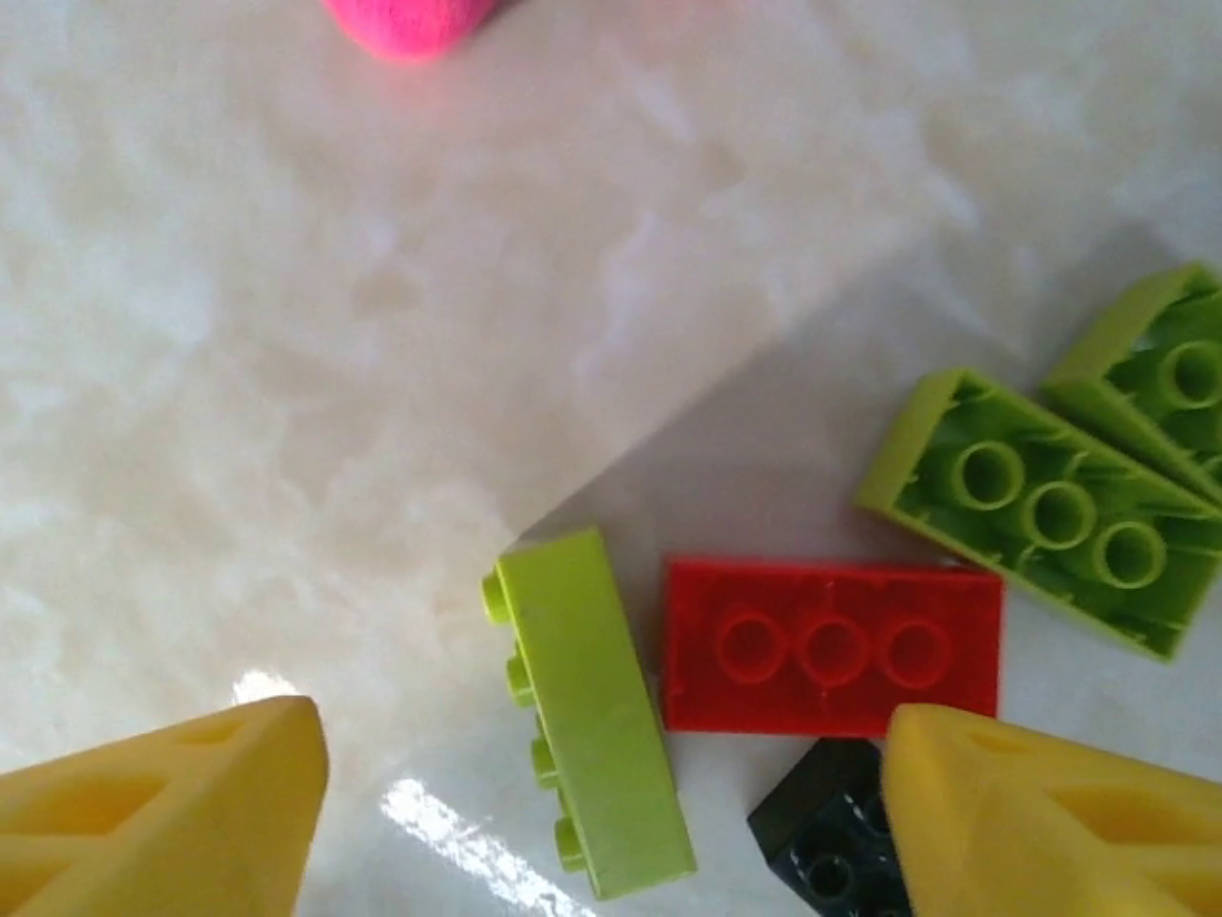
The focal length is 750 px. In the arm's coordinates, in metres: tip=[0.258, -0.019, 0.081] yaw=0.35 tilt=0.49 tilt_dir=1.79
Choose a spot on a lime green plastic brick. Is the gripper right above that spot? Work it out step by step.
Lime green plastic brick: pixel (587, 713)
Going straight down, the gripper lands at: (589, 667)
Error right in the image ≈ 0.000 m
Error up in the image ≈ -0.009 m
Image right, in the arm's axes = (cos(yaw), sin(yaw)) = (cos(0.35), sin(0.35)) = (0.939, 0.343)
Image up, in the arm's axes = (-sin(yaw), cos(yaw)) = (-0.343, 0.939)
Move = error right × image right + error up × image up = 0.000 × (0.939, 0.343) + (-0.009) × (-0.343, 0.939) = (0.003, -0.008) m
New position = tip + move = (0.258, -0.019) + (0.003, -0.008) = (0.261, -0.027) m
Distance to move = √(0.003² + (-0.008)²) = 0.009 m
Lined up (within 0.02 m)? 0.009 < 0.02, so yes
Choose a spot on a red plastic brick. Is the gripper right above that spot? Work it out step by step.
Red plastic brick: pixel (833, 646)
Going straight down, the gripper lands at: (589, 667)
Error right in the image ≈ 0.048 m
Error up in the image ≈ 0.001 m
Image right, in the arm's axes = (cos(yaw), sin(yaw)) = (cos(0.35), sin(0.35)) = (0.939, 0.343)
Image up, in the arm's axes = (-sin(yaw), cos(yaw)) = (-0.343, 0.939)
Move = error right × image right + error up × image up = 0.048 × (0.939, 0.343) + 0.001 × (-0.343, 0.939) = (0.045, 0.017) m
New position = tip + move = (0.258, -0.019) + (0.045, 0.017) = (0.303, -0.002) m
Distance to move = √(0.045² + 0.017²) = 0.048 m
Lined up (within 0.02 m)? 0.048 ≥ 0.02, so no
